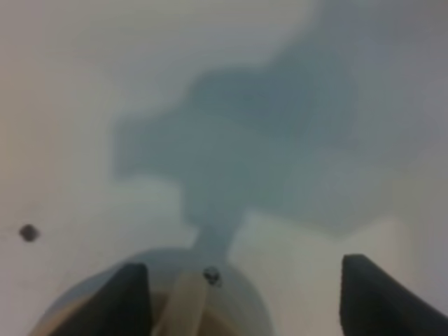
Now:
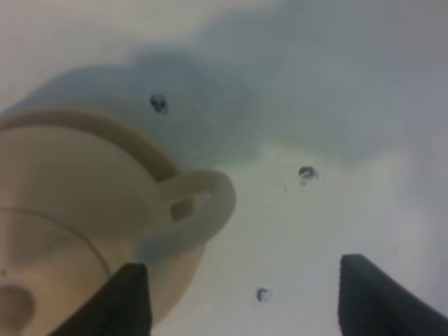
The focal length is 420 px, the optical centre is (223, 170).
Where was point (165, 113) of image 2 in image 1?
[220, 285]
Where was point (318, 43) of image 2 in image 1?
[367, 206]
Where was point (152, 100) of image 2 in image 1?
[206, 273]
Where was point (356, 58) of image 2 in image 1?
[408, 217]
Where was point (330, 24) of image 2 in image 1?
[376, 188]
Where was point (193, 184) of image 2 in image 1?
out of view
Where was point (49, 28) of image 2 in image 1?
[109, 217]
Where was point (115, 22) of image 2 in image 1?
[170, 206]
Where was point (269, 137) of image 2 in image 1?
[329, 302]
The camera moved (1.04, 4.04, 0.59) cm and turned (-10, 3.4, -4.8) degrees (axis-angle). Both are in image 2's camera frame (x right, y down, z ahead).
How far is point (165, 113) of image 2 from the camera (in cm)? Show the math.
In image 1: (220, 285)
Lens distortion: small
Corrected for the turn = (220, 285) rotated by (10, -3.4, 4.8) degrees = (189, 208)
Parallax in y = 208 - 113 = 95 px
Pixels from centre = 208 - 170 = 38 px
Depth = (focal length * move down - pixels from centre * move ahead) / parallax = (420 * 4.04 - 38 * 0.59) / 95 = (1696.8 - 22.42) / 95 = 1674.38 / 95 = 17.6 cm
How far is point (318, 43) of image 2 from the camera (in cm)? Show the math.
In image 1: (367, 206)
Lens distortion: small
Corrected for the turn = (367, 206) rotated by (10, -3.4, 4.8) degrees = (339, 143)
Parallax in y = 143 - 43 = 100 px
Pixels from centre = 143 - 170 = -27 px
Depth = (focal length * move down - pixels from centre * move ahead) / parallax = (420 * 4.04 - (-27) * 0.59) / 100 = (1696.8 - (-15.93)) / 100 = 1712.73 / 100 = 17.1 cm
